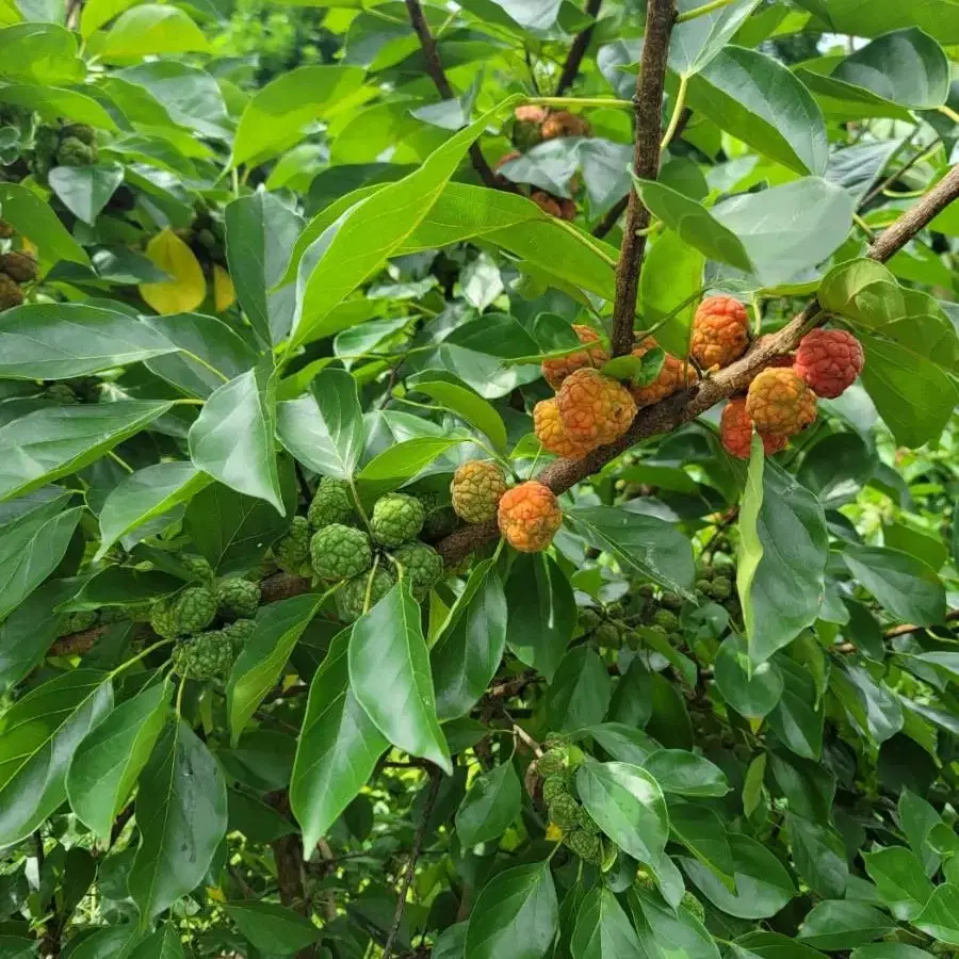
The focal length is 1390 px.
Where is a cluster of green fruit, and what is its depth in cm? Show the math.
Position in the image: (362, 547)
Edges: (275, 545), (441, 557)
Size in pixels = sqrt((441 - 275)^2 + (557 - 545)^2) = 166 px
True size: about 5.8 cm
Distance from the camera = focal length * true size / size in pixels = 1390 * 5.8 / 166 = 48.6 cm
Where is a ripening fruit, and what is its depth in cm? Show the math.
Position in the image: (595, 408)
Edges: (564, 380), (623, 433)
Size in pixels = sqrt((623 - 564)^2 + (433 - 380)^2) = 79 px
True size: about 2.5 cm
Distance from the camera = focal length * true size / size in pixels = 1390 * 2.5 / 79 = 44.0 cm
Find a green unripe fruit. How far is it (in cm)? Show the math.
Position in the image: (420, 567)
Edges: (409, 542), (428, 594)
Size in pixels = sqrt((428 - 409)^2 + (594 - 542)^2) = 55 px
True size: about 1.9 cm
Distance from the camera = focal length * true size / size in pixels = 1390 * 1.9 / 55 = 48.0 cm
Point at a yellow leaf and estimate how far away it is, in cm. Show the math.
Position in the image: (179, 273)
Edges: (166, 228), (180, 312)
Size in pixels = sqrt((180 - 166)^2 + (312 - 228)^2) = 85 px
True size: about 4.3 cm
Distance from the camera = focal length * true size / size in pixels = 1390 * 4.3 / 85 = 70.3 cm
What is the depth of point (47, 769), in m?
0.477
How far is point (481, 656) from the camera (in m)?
0.480
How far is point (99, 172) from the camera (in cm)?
62.9
